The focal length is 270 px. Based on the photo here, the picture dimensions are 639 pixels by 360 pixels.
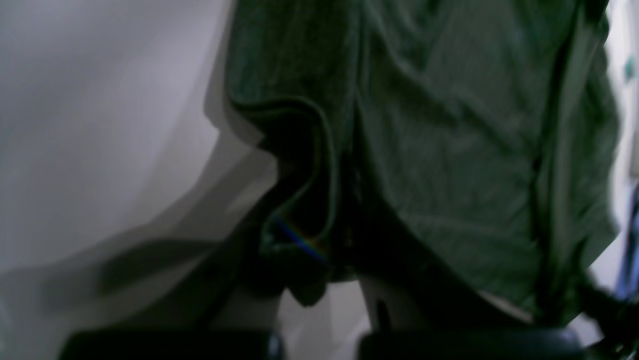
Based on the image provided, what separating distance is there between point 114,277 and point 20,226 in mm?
26

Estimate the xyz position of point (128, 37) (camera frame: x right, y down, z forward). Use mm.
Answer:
(-55, -41, 75)

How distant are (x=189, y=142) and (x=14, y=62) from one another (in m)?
0.04

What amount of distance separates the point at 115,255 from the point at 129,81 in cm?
5.1

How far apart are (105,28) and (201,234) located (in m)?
0.07

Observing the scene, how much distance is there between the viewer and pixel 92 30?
71 mm

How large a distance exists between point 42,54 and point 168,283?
0.07m

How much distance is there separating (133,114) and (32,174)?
0.03 m

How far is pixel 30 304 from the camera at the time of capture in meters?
0.07

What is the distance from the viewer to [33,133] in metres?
0.07

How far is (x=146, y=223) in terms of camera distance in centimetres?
8.3

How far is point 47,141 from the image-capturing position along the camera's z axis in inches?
2.74

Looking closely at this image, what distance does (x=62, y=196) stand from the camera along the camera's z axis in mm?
72

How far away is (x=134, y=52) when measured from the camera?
76mm

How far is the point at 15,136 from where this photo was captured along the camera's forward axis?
0.219 feet

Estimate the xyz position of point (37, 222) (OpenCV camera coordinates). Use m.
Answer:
(-0.076, 0.010, 0.070)

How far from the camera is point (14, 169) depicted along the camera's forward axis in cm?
6.7

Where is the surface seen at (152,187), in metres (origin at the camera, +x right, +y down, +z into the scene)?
(-0.052, 0.001, 0.082)
